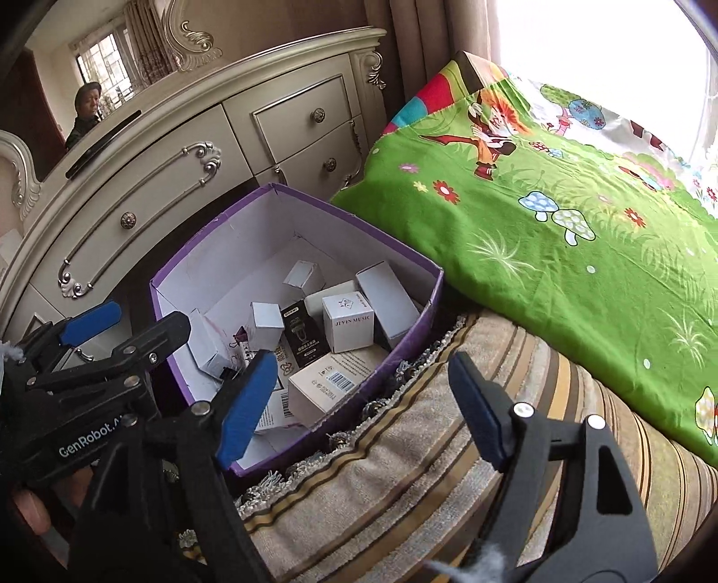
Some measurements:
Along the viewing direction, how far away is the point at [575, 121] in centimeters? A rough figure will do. 41
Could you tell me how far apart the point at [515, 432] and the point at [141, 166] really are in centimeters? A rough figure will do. 48
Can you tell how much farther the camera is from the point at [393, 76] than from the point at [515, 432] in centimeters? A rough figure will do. 43
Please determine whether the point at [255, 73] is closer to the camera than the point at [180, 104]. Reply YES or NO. NO.
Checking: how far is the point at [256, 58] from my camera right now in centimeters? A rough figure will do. 28
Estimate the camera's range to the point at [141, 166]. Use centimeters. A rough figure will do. 28
